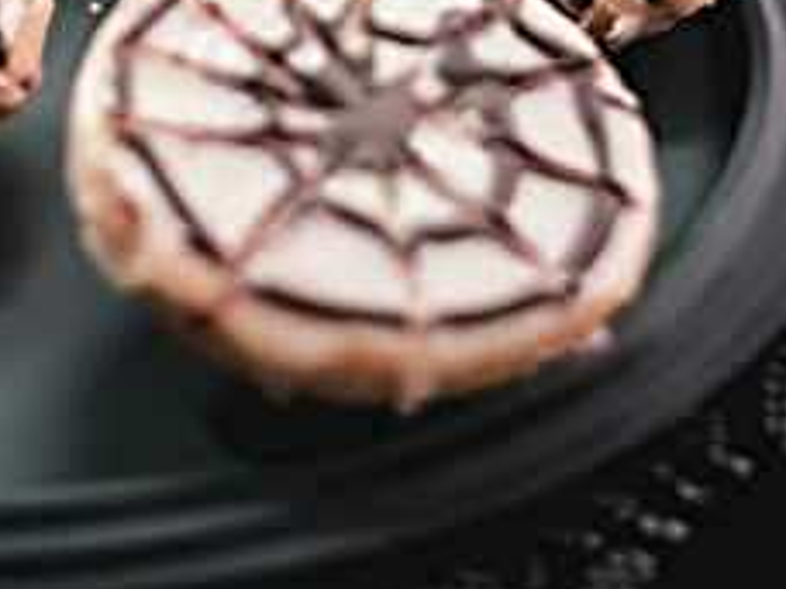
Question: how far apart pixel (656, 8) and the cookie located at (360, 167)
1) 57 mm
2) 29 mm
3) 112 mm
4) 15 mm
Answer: 1)

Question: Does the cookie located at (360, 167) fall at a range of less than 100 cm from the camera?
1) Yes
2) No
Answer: 1)

